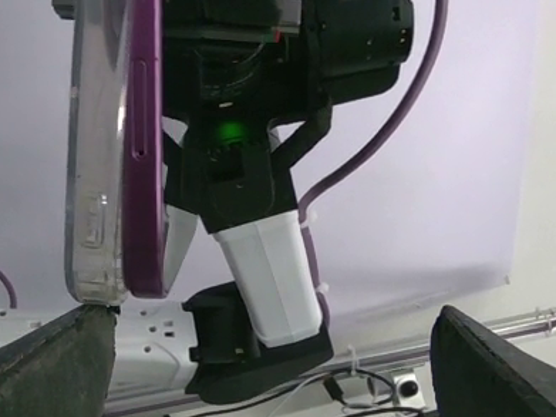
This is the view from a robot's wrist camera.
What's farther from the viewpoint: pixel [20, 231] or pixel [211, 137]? Pixel [20, 231]
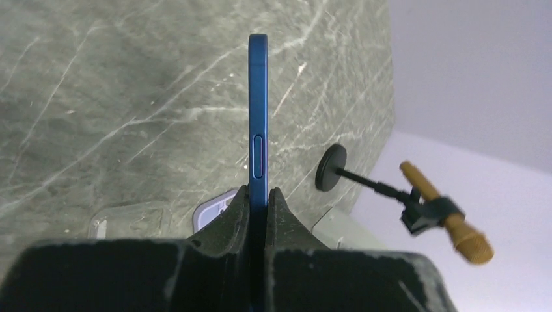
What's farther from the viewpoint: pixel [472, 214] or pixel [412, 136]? Pixel [412, 136]
